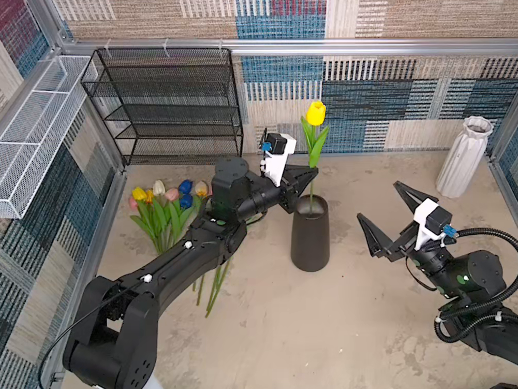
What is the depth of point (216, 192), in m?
0.652
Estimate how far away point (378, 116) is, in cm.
119.6
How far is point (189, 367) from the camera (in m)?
0.836
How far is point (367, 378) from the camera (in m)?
0.825
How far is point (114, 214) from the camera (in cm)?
111.4
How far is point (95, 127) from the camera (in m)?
1.130
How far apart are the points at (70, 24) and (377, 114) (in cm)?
83.7
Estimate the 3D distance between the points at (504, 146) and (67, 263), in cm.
130.0
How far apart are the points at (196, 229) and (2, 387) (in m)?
0.523
